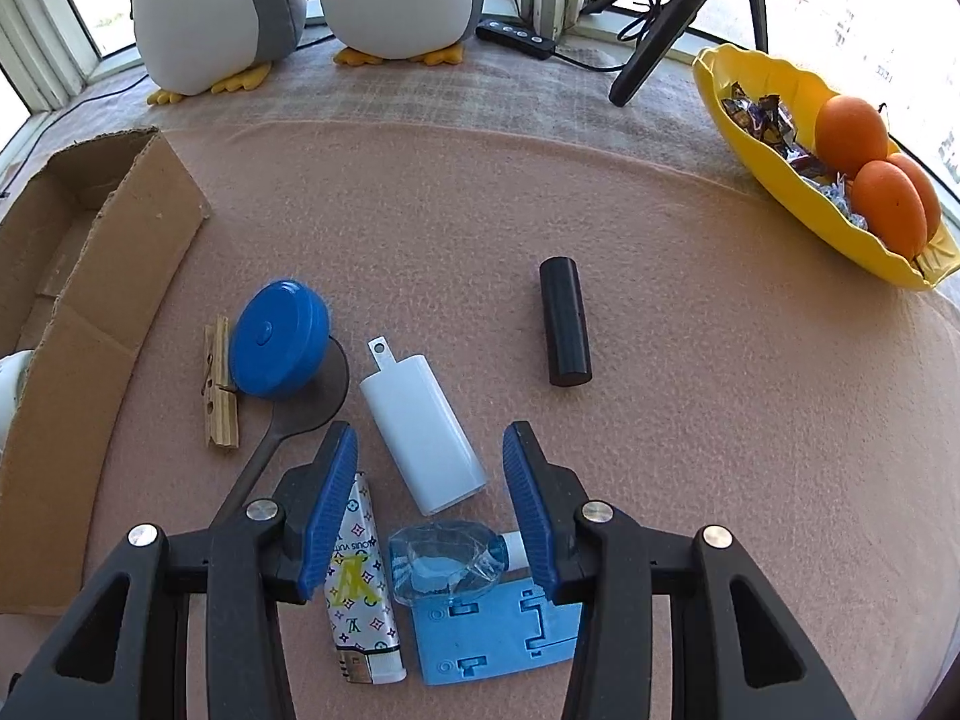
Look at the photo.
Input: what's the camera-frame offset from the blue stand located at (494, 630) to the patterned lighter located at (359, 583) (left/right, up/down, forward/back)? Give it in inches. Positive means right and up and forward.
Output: -1.8, 0.6, 0.3
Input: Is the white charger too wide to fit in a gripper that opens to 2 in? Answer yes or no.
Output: no
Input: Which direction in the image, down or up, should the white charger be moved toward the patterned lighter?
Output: down
